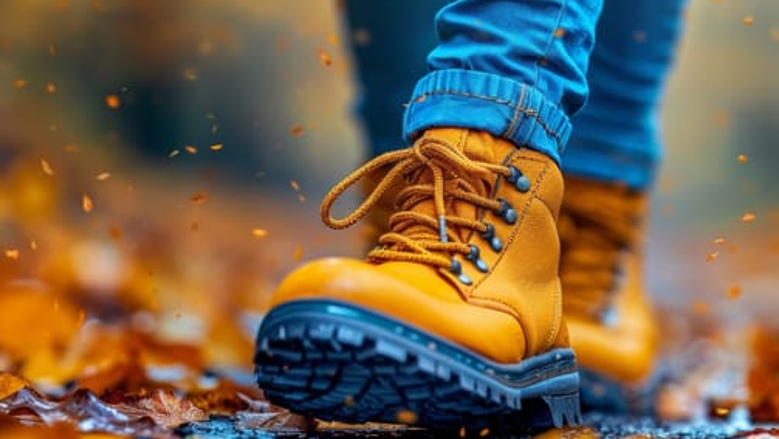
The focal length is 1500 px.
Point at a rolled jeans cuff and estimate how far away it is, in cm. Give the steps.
Pixel: (487, 109)
Endpoints: (412, 95), (569, 126)
Span in the image = sqrt((569 - 412)^2 + (126 - 95)^2) = 160 px
Actual span ≈ 12.1 cm
Depth = focal length * actual span / span in the image = 1500 * 12.1 / 160 = 113.4 cm
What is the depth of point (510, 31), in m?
1.161
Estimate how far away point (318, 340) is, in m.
0.998
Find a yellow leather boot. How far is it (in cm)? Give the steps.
Pixel: (432, 297)
Endpoints: (296, 411), (562, 185)
Span in the image = sqrt((562 - 296)^2 + (411 - 185)^2) = 349 px
Actual span ≈ 25.1 cm
Depth = focal length * actual span / span in the image = 1500 * 25.1 / 349 = 107.9 cm
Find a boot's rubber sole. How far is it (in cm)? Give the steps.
Pixel: (401, 374)
Endpoints: (256, 349), (578, 402)
Span in the image = sqrt((578 - 256)^2 + (402 - 349)^2) = 326 px
Actual span ≈ 22.4 cm
Depth = focal length * actual span / span in the image = 1500 * 22.4 / 326 = 103.1 cm
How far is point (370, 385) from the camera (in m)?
1.020
